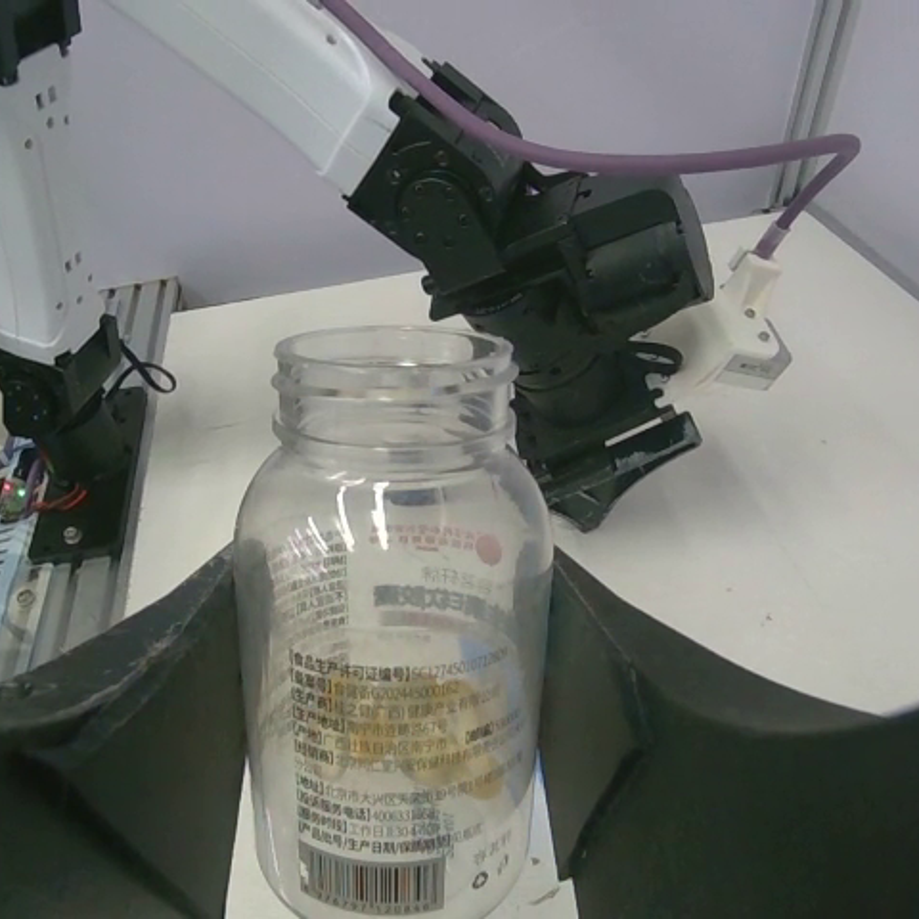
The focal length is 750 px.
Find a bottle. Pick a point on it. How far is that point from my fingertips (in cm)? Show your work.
Where the fingertips would meet: at (395, 553), depth ≈ 14.9 cm
Bottle: at (393, 540), depth ≈ 10.4 cm
Forward = object depth - fingertip depth = 10.4 - 14.9 = -4.5 cm
Right of the fingertips ≈ 0.0 cm
Down from the fingertips ≈ -0.7 cm
Total distance = √(forward² + right² + down²) = √((-4.5)² + 0.0² + (-0.7)²) = 4.6 cm
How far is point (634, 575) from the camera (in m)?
0.489
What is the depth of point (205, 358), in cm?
72.8
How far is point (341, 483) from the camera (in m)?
0.106
